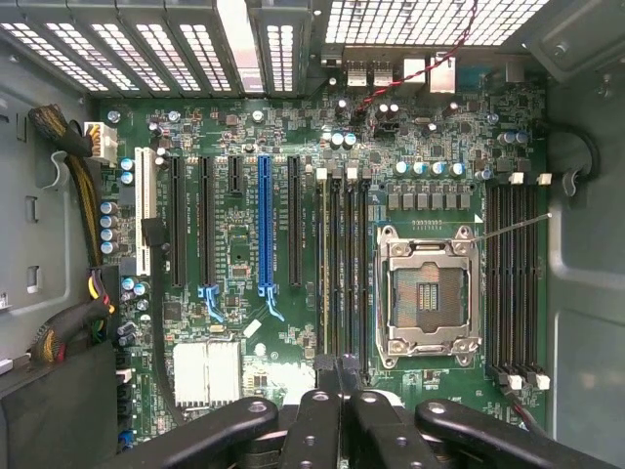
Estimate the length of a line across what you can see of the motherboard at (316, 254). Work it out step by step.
Real span ≈ 31.4 cm
Endpoints: (114, 264), (546, 244)
Apparent span = sqrt((546 - 114)^2 + (264 - 244)^2) = 432 px
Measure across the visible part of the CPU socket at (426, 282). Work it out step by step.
Real span ≈ 8.3 cm
Endpoints: (426, 239), (428, 355)
Apparent span = sqrt((428 - 426)^2 + (355 - 239)^2) = 116 px
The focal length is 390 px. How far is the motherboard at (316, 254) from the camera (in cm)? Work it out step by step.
Depth = focal length * real span / apparent span = 390 * 31.4 / 432 = 28.3 cm
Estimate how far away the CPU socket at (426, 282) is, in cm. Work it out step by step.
Depth = focal length * real span / apparent span = 390 * 8.3 / 116 = 27.9 cm
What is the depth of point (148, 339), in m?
0.272
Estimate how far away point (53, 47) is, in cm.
19.5
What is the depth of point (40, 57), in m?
0.204
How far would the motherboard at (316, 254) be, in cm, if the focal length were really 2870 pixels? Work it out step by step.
Depth = focal length * real span / apparent span = 2870 * 31.4 / 432 = 208.6 cm
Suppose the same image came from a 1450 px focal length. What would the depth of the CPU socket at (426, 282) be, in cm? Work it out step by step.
Depth = focal length * real span / apparent span = 1450 * 8.3 / 116 = 103.8 cm
